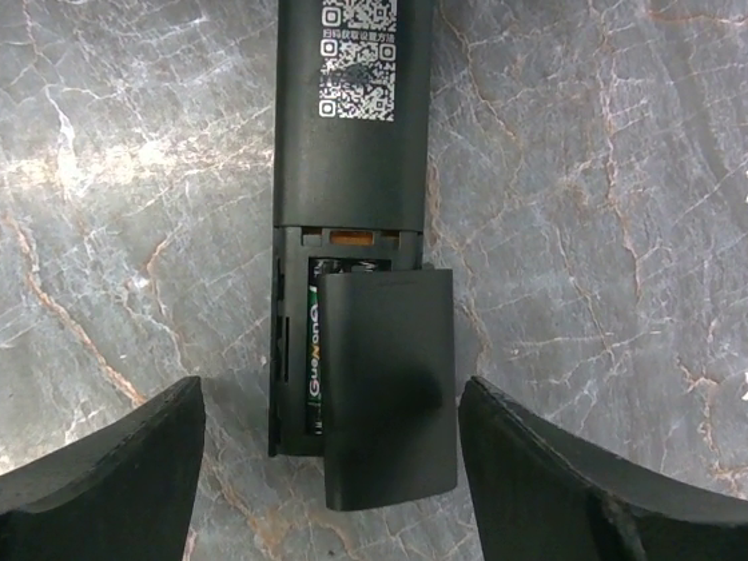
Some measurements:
1. What distance separates the small black cover at [385, 307] from the camera?
Looks like 0.144 meters.
2. Find: distance between gripper tips and the green battery at [322, 266].
It measures 0.031 meters.
3. Looking at the image, how far left or right of the fingertips is the small black cover at [385, 307]?
0.013 meters right or so.
